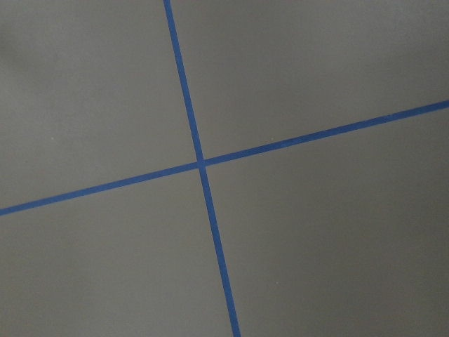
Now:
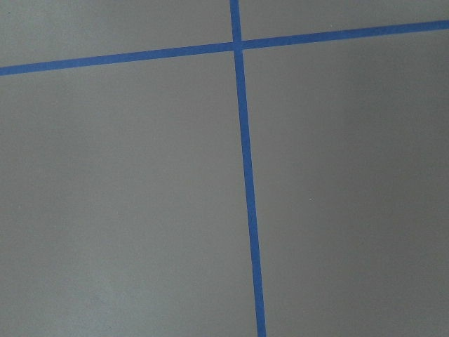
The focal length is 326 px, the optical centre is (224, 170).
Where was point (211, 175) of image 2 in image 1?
[193, 271]
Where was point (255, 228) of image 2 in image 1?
[236, 313]
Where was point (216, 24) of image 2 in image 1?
[183, 150]
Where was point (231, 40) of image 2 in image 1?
[195, 160]
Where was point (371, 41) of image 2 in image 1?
[305, 145]
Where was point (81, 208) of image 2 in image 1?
[91, 312]
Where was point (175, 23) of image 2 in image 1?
[152, 153]
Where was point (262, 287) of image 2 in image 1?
out of view
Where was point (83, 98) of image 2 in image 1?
[87, 220]
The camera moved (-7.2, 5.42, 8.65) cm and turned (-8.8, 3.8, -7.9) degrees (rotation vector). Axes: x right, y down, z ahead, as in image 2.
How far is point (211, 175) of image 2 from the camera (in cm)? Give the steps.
Match in image 1: (193, 271)
Lens distortion: small
Without the rotation = (193, 271) rotated by (8.8, -3.8, 7.9) degrees = (163, 213)
Shift in x = 163 - 211 = -48 px
Pixels from centre = 163 - 224 = -61 px
Depth = (focal length · move right - pixels from centre · move ahead) / shift = (326 · (-7.2) - (-61) · 8.65) / (-48) = (-2347.2 - (-527.65)) / (-48) = -1819.55 / (-48) = 37.9 cm
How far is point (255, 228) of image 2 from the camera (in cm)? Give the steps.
Match in image 1: (236, 313)
Lens distortion: small
Without the rotation = (236, 313) rotated by (8.8, -3.8, 7.9) degrees = (199, 256)
Shift in x = 199 - 255 = -56 px
Pixels from centre = 199 - 224 = -25 px
Depth = (focal length · move right - pixels from centre · move ahead) / shift = (326 · (-7.2) - (-25) · 8.65) / (-56) = (-2347.2 - (-216.25)) / (-56) = -2130.95 / (-56) = 38.1 cm
